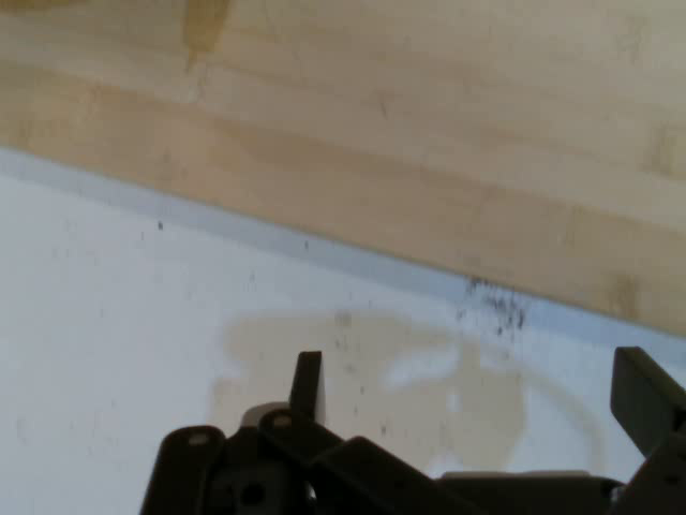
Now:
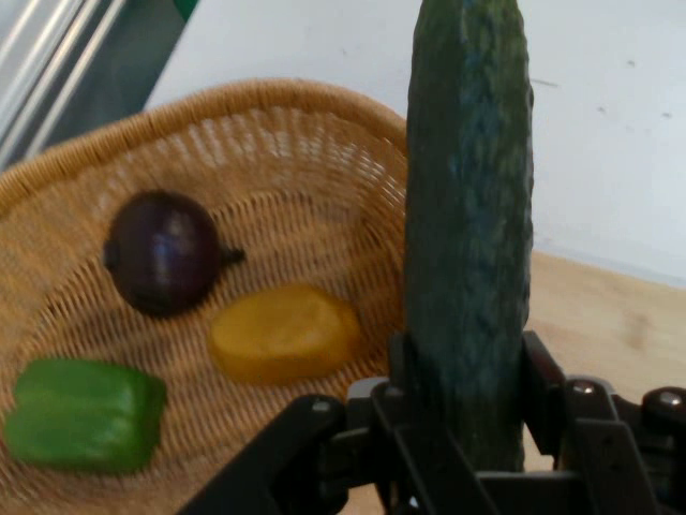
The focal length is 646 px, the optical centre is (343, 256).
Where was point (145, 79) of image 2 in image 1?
out of view
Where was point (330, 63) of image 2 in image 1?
out of view
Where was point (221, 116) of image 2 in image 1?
out of view
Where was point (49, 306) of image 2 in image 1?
out of view
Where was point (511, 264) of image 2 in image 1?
out of view
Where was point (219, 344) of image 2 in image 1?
out of view
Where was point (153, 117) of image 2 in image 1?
out of view
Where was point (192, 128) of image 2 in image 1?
out of view
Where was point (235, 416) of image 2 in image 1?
out of view
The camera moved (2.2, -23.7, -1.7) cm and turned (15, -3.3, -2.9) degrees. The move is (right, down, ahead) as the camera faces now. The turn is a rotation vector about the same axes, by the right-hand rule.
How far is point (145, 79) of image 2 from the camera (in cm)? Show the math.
Match in image 1: out of view, so can't triangulate
Depth ≈ 78.3 cm
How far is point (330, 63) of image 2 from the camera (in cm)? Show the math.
Match in image 1: out of view, so can't triangulate
Depth ≈ 51.2 cm
